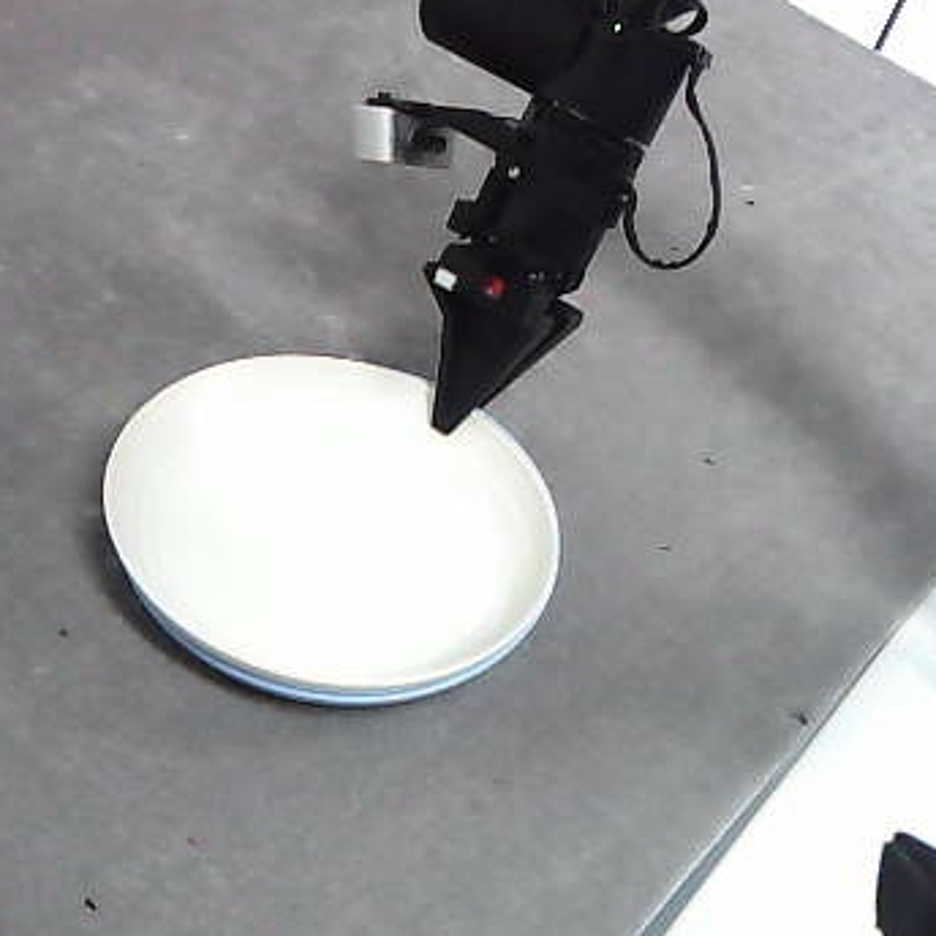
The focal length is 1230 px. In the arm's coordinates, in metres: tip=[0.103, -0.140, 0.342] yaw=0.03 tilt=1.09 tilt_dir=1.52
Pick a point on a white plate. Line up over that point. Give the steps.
White plate: pixel (341, 550)
Spot straight below the gripper: below the image
Offset right in the image ≈ 0.006 m
Offset up in the image ≈ 0.327 m
Image right, in the arm's axes = (cos(yaw), sin(yaw)) = (cos(0.03), sin(0.03)) = (1.000, 0.030)
Image up, in the arm's axes = (-sin(yaw), cos(yaw)) = (-0.030, 1.000)
Move = offset right × image right + offset up × image up = 0.006 × (1.000, 0.030) + 0.327 × (-0.030, 1.000) = (-0.004, 0.327) m
New position = tip + move = (0.103, -0.140) + (-0.004, 0.327) = (0.099, 0.187) m
Distance to move = √((-0.004)² + 0.327²) = 0.327 m
Lined up to begin with (within 0.02 m)? 0.327 ≥ 0.02, so no
